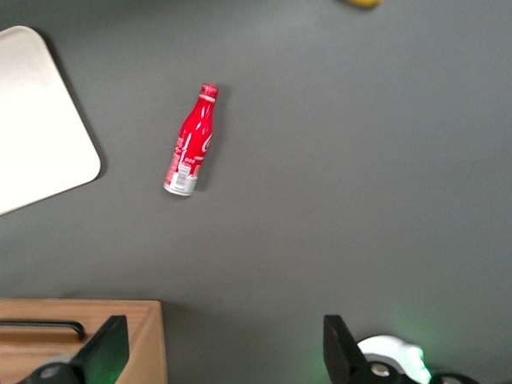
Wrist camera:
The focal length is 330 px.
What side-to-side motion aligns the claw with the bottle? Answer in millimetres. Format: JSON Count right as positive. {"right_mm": -69}
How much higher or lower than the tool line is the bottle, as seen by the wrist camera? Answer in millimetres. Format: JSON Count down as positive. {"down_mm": -124}
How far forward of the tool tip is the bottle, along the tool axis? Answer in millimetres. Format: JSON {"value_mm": 411}
